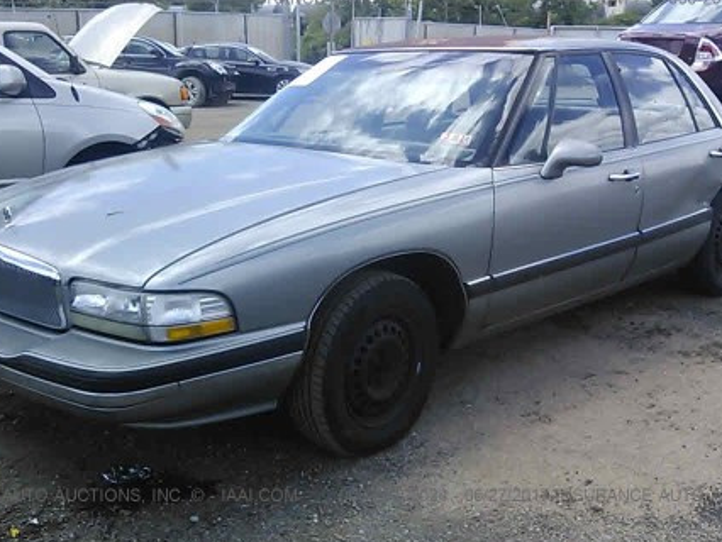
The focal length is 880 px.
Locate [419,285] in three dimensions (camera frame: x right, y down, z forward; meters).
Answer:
(0.23, 0.06, 3.45)

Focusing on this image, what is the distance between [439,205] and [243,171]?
31.2 inches

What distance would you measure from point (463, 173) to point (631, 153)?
4.08 ft

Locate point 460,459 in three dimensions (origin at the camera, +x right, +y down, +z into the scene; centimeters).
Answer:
(37, 72, 332)

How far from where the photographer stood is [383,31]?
115 feet

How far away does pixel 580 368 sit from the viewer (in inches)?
170

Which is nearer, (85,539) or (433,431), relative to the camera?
(85,539)

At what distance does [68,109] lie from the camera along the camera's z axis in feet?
18.8

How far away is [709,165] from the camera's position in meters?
4.88

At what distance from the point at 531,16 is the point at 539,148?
55989 millimetres

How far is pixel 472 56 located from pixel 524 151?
0.59 m

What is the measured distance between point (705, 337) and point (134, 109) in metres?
4.00

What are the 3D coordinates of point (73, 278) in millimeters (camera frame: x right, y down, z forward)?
(-904, 24, 2727)

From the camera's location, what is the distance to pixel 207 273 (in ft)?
8.75

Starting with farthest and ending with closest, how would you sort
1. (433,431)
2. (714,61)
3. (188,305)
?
(714,61), (433,431), (188,305)

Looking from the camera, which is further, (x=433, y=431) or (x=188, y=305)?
(x=433, y=431)

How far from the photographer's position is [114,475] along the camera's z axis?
3.08 meters

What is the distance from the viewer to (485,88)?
3.86 metres

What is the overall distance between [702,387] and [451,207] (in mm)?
1641

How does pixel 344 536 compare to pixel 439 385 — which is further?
pixel 439 385

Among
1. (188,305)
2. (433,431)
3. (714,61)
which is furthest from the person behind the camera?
(714,61)

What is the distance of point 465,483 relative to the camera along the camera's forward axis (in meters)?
3.15

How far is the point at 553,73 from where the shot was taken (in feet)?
13.2
